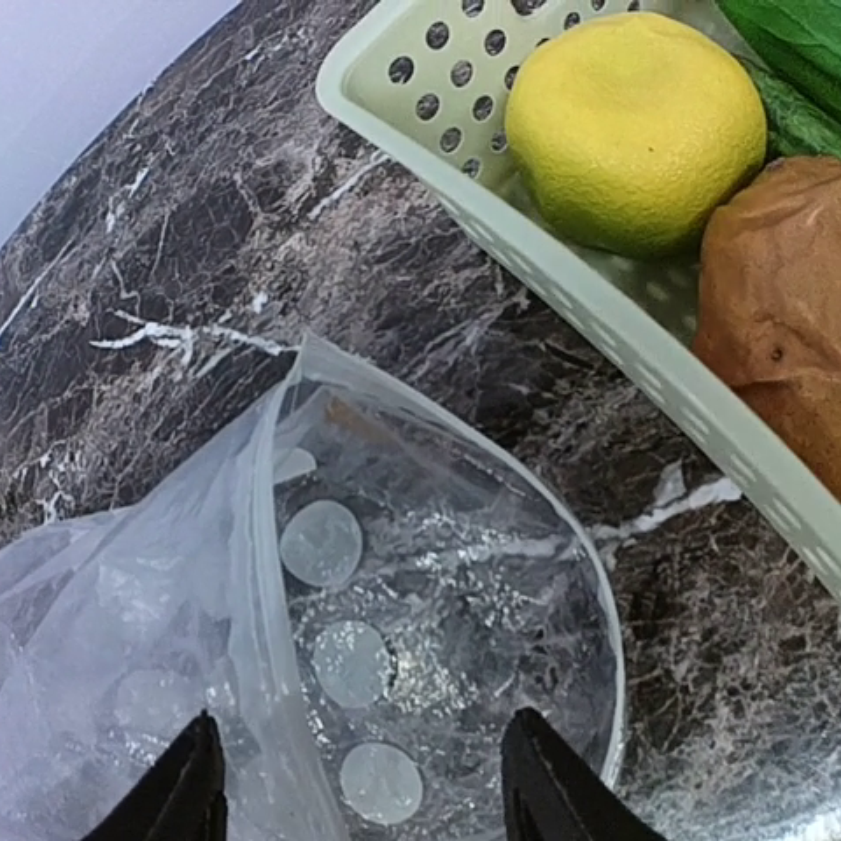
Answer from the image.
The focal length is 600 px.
<question>i'm wondering: would 100 mm forward leave the fingertips short of the bag seen at (x=438, y=603)?
A. No B. Yes</question>
<answer>A.</answer>
<question>Along the camera's axes, how far is it from the light green slotted basket seen at (x=419, y=77) to the bag seen at (x=438, y=603) in each of left/right, up/down and forward/back?
A. 8 mm to the right; 147 mm down; 33 mm forward B. 8 mm to the right; 147 mm up; 33 mm forward</question>
<answer>A.</answer>
